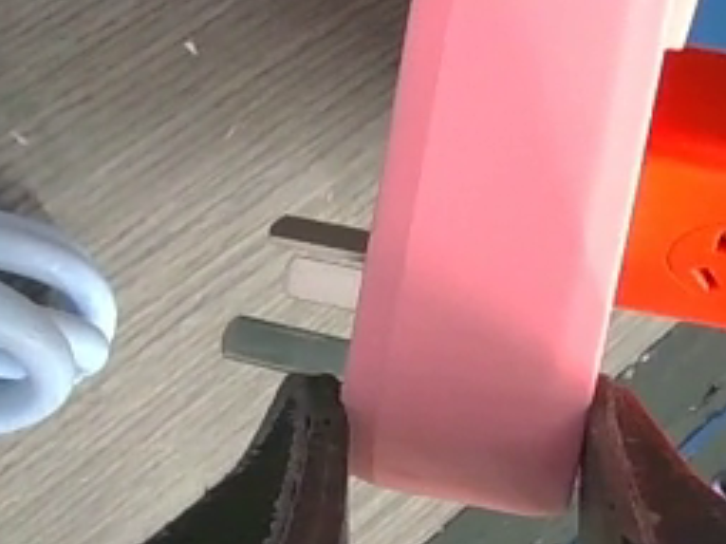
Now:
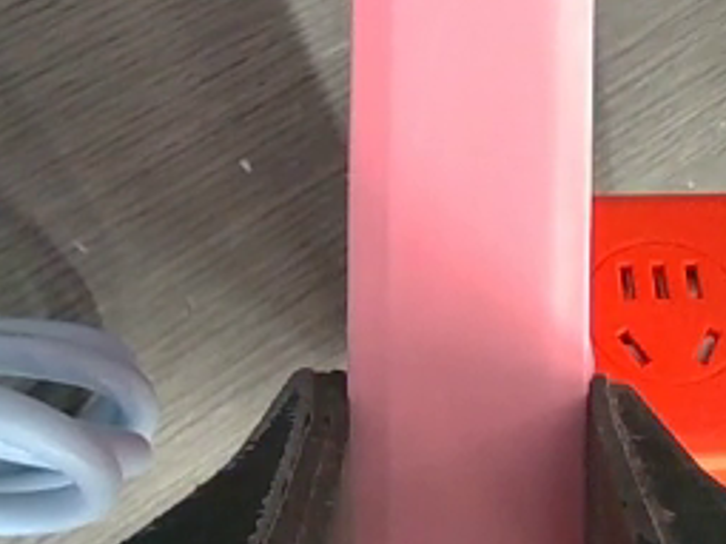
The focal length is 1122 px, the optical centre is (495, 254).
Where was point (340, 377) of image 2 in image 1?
on the gripper
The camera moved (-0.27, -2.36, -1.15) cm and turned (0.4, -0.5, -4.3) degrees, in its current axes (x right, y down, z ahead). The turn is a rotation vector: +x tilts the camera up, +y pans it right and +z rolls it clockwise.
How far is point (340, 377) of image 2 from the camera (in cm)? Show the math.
In image 1: it moves with the camera, so can't triangulate
Depth by eye ≈ 13.5 cm
